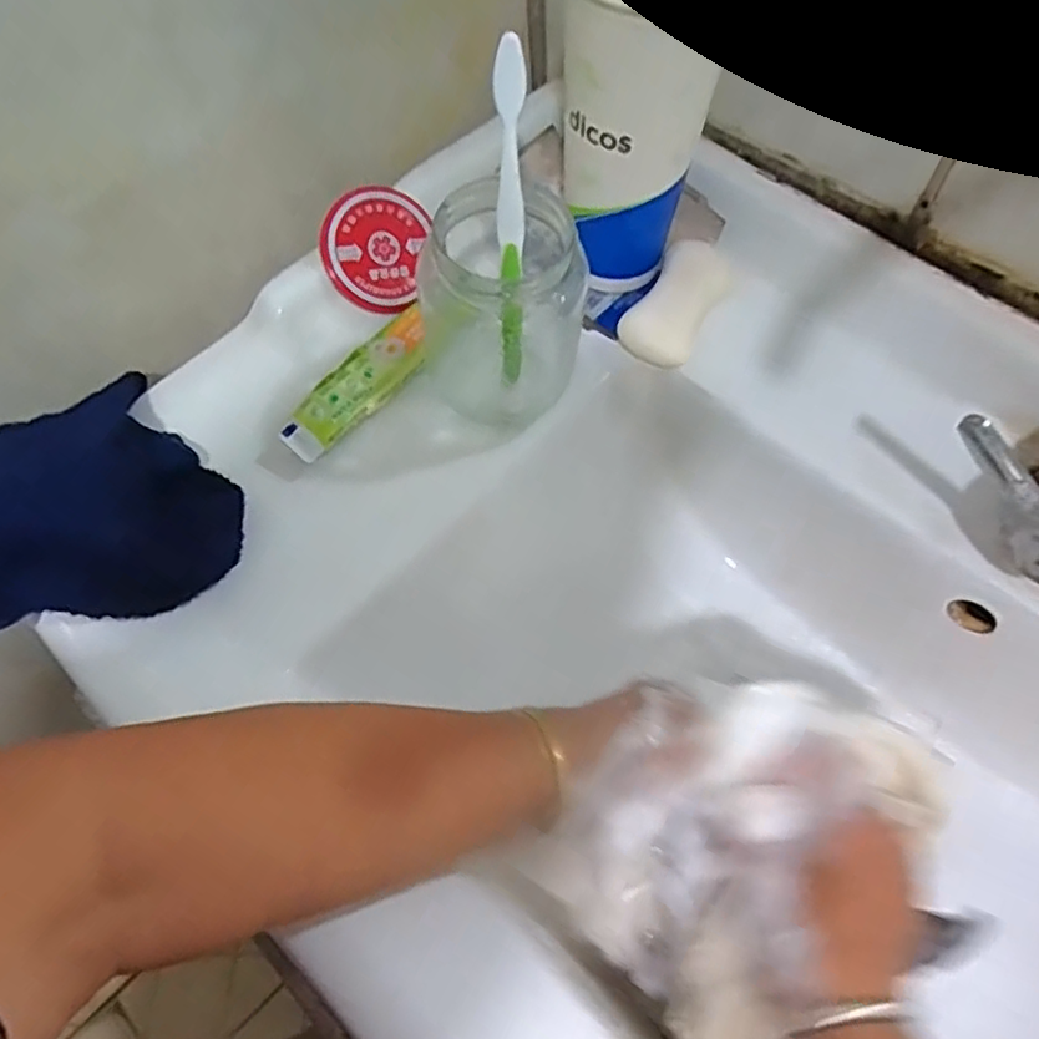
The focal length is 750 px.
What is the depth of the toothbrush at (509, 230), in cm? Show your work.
Edges: (509, 31), (509, 386)
Actual size across the line of sight ≈ 17.2 cm
Size in pixels = 386 − 31 = 355 px
Depth = focal length × actual size / size in pixels = 750 × 17.2 / 355 = 36.3 cm
